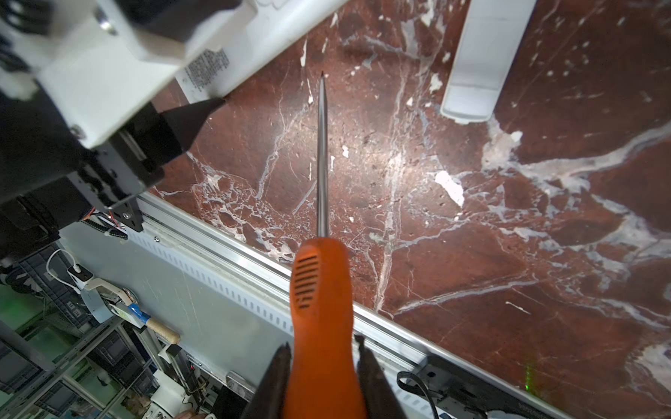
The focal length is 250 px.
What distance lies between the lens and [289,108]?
18.3cm

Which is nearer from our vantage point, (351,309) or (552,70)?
(351,309)

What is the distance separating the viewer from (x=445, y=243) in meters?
0.192

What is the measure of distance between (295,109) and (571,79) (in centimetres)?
14.9

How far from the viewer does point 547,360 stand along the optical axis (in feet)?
0.690

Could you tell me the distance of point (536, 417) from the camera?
9.26 inches

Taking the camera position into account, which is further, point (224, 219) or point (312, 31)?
point (224, 219)

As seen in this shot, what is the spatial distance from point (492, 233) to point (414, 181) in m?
0.060

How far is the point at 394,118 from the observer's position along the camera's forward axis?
0.161m

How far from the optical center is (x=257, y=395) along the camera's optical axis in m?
0.067

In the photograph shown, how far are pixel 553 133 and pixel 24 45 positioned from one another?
20.5 centimetres

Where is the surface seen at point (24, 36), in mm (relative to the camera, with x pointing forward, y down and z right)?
(60, -41, -79)

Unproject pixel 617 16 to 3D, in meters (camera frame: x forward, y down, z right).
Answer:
(0.110, -0.072, 0.113)

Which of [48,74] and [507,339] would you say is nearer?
[48,74]

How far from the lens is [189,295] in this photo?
43.0 centimetres

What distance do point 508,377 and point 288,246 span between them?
23.4cm

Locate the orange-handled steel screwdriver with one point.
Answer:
(321, 283)

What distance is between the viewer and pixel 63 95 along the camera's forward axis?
0.090m
